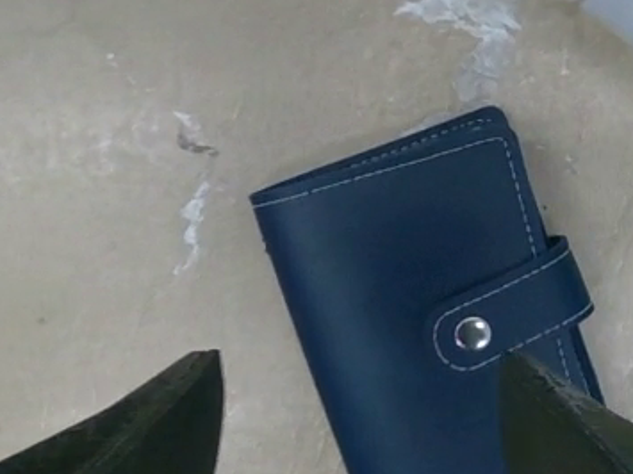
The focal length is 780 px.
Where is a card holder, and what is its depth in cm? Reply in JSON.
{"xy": [434, 286], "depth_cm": 21.2}
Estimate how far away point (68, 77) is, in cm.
23.0
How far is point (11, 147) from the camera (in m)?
0.24
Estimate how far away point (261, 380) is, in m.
0.24
